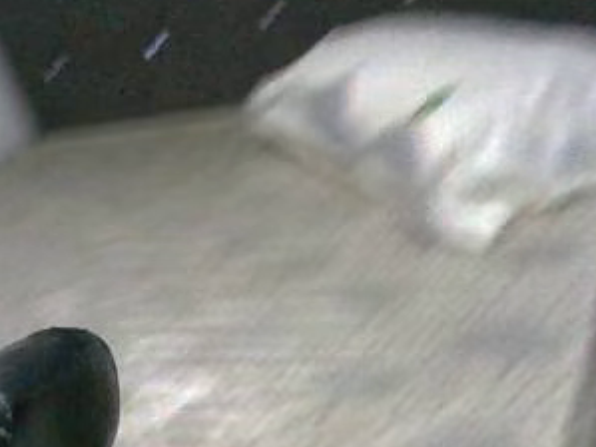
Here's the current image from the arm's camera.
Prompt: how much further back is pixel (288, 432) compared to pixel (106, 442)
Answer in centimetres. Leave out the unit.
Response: 58.1

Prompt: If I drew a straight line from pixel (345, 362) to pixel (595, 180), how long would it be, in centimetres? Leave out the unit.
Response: 38.6

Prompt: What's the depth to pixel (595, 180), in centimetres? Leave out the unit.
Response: 92.4

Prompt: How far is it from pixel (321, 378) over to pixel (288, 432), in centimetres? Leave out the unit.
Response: 7.4

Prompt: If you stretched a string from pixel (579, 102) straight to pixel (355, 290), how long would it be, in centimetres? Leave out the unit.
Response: 33.9

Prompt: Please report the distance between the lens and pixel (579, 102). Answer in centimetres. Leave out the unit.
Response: 93.3

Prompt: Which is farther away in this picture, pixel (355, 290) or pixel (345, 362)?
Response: pixel (355, 290)

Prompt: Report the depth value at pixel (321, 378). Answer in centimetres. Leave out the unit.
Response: 73.7

